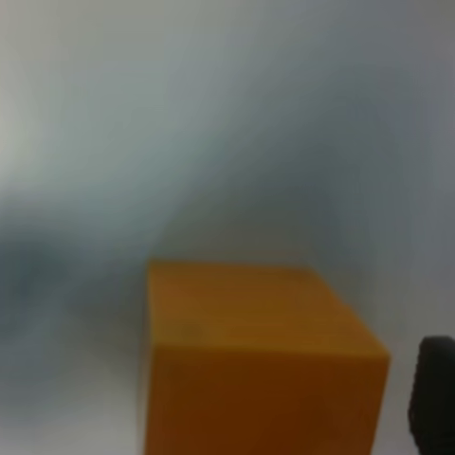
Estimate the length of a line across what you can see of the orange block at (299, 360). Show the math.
True span ≈ 3.9 cm
Edge pixels: (150, 357), (389, 362)
Span in pixels = sqrt((389 - 150)^2 + (362 - 357)^2) = 239 px
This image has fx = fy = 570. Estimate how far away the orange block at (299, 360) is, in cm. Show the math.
Distance = focal length * true span / span in pixels = 570 * 3.9 / 239 = 9.3 cm
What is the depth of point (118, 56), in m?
0.117
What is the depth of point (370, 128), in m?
0.124
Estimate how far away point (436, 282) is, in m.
0.134
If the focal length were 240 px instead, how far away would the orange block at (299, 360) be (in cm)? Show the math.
Distance = focal length * true span / span in pixels = 240 * 3.9 / 239 = 3.9 cm
